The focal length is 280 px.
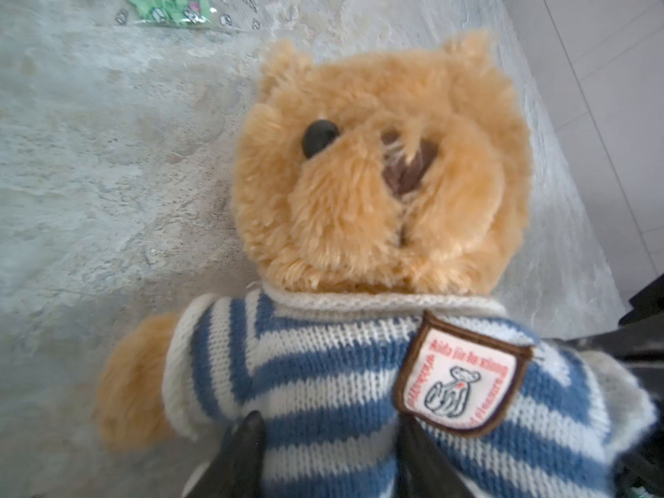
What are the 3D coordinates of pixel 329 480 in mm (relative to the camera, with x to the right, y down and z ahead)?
(-1, 56, 69)

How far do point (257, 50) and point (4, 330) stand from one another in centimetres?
20.8

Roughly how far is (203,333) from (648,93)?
773 millimetres

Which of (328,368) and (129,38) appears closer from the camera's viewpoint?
(328,368)

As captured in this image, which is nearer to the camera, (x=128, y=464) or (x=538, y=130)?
(x=128, y=464)

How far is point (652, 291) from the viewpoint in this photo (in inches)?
6.77

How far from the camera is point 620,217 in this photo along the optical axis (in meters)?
0.543

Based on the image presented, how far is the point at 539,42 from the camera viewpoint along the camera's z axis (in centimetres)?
61.5

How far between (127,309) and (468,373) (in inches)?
5.52

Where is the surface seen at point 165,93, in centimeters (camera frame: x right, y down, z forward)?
(-9.6, -8.3, 16.4)

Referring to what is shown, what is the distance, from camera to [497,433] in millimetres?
74

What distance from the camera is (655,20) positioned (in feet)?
1.627

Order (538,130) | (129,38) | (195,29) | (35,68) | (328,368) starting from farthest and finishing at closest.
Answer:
1. (538,130)
2. (195,29)
3. (129,38)
4. (35,68)
5. (328,368)

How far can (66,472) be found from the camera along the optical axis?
100mm

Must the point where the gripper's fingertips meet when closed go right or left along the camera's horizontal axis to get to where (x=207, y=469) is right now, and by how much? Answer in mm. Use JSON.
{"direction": "left", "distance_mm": 28}

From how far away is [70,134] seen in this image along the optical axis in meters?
0.133

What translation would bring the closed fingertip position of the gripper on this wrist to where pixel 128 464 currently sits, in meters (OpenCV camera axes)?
(-0.082, 0.027, 0.018)

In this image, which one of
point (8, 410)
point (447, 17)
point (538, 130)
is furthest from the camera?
point (538, 130)

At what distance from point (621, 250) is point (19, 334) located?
0.811m

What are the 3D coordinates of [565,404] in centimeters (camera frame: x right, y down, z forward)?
(6.4, 4.0, 7.5)

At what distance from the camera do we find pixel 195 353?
0.308 ft

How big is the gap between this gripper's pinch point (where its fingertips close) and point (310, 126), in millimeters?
94

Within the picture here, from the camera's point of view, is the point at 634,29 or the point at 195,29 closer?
the point at 195,29

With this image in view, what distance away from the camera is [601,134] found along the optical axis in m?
0.556

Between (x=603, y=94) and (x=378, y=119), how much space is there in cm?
71.5

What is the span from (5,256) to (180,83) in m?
0.120

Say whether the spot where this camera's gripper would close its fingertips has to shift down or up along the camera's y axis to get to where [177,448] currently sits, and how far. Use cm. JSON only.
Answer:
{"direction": "down", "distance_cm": 2.8}
